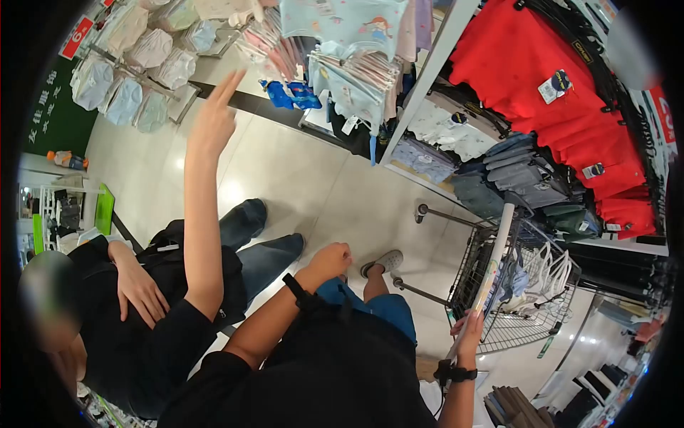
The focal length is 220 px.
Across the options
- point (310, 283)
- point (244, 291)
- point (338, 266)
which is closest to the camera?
point (310, 283)

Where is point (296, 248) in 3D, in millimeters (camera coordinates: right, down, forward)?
(-297, 194, 1155)

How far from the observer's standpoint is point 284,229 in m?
1.372

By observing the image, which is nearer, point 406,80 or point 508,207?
point 508,207

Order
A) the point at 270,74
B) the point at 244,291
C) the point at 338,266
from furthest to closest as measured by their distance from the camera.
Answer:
the point at 270,74, the point at 244,291, the point at 338,266

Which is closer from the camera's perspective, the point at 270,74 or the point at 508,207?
the point at 508,207

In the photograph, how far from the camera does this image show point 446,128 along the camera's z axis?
2.011 feet

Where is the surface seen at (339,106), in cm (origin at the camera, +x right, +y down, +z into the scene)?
(-3.8, -37.5, 70.5)

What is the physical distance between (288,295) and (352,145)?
0.888 metres

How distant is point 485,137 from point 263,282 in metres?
0.910

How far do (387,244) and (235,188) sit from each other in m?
1.131

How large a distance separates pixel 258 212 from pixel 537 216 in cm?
160.5

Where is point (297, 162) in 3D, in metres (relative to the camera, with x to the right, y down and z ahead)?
(-0.348, -0.334, 1.385)

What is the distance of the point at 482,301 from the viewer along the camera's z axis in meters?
0.413

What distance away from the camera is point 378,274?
121.0 centimetres

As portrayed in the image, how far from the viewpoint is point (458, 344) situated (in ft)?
1.295

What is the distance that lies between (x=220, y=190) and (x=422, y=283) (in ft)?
5.130

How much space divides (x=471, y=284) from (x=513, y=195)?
47.2 cm

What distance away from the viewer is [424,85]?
44.0cm

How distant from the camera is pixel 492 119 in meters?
0.494

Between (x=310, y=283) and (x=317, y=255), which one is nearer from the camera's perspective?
(x=310, y=283)

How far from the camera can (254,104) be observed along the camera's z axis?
134.0 cm

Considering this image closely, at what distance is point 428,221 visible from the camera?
1.337m
